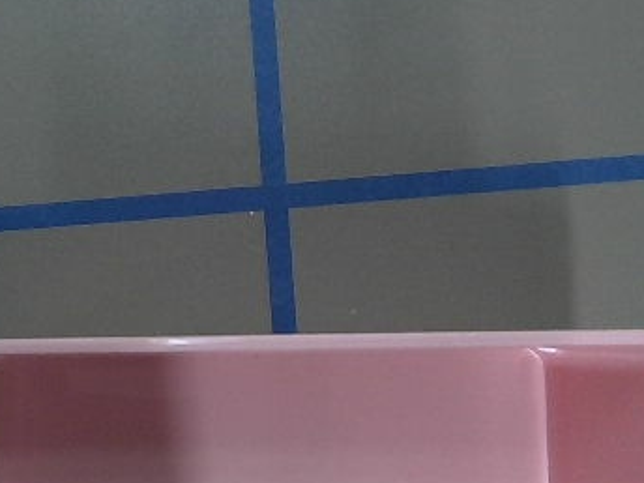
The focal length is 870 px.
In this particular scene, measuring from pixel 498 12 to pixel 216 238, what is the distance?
0.483 feet

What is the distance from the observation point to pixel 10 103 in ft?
1.150

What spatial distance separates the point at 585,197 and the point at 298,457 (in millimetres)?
156

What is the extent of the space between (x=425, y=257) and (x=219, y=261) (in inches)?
3.29

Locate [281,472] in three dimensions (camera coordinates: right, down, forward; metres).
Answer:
(-0.016, 0.093, 0.348)

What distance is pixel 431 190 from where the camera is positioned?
360 millimetres

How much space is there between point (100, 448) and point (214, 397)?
0.168 feet

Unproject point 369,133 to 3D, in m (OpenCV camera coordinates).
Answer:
(0.019, -0.044, 0.360)

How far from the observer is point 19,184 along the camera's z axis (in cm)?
35.0

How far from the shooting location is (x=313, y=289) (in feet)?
1.167

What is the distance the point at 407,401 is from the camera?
0.353 meters

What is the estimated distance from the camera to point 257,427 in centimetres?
34.9

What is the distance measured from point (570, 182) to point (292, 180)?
111mm

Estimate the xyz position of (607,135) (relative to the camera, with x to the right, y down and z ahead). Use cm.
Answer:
(11.4, -4.2, 36.5)

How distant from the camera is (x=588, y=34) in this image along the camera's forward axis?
1.202ft

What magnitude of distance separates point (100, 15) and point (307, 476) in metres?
0.208

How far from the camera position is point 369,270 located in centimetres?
35.7

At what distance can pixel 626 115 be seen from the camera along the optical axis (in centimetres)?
36.6
